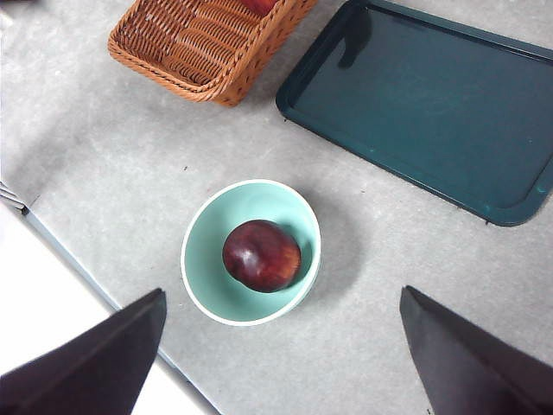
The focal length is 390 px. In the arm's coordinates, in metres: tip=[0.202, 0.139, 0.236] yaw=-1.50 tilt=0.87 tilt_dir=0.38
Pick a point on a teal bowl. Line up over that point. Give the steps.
Teal bowl: at (200, 273)
Where the gripper would land: (377, 356)
Offset right in the picture ≈ -0.138 m
Offset up in the picture ≈ 0.067 m
Picture right, in the arm's axes = (cos(yaw), sin(yaw)) = (cos(-1.50), sin(-1.50)) = (0.071, -0.997)
Picture up, in the arm's axes = (-sin(yaw), cos(yaw)) = (0.997, 0.071)
Move = offset right * picture right + offset up * picture up = -0.138 * (0.071, -0.997) + 0.067 * (0.997, 0.071) = (0.057, 0.142) m
New position = tip + move = (0.202, 0.139) + (0.057, 0.142) = (0.259, 0.281) m
Length of the move = sqrt(0.057^2 + 0.142^2) = 0.153 m
Lined up already (within 0.02 m)? 0.153 >= 0.02, so no
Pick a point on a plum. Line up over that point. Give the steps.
Plum: at (261, 254)
Where the gripper would land: (377, 356)
Offset right in the picture ≈ -0.073 m
Offset up in the picture ≈ 0.071 m
Picture right, in the arm's axes = (cos(yaw), sin(yaw)) = (cos(-1.50), sin(-1.50)) = (0.071, -0.997)
Picture up, in the arm's axes = (-sin(yaw), cos(yaw)) = (0.997, 0.071)
Move = offset right * picture right + offset up * picture up = -0.073 * (0.071, -0.997) + 0.071 * (0.997, 0.071) = (0.066, 0.078) m
New position = tip + move = (0.202, 0.139) + (0.066, 0.078) = (0.268, 0.217) m
Length of the move = sqrt(0.066^2 + 0.078^2) = 0.102 m
Lined up already (within 0.02 m)? 0.102 >= 0.02, so no
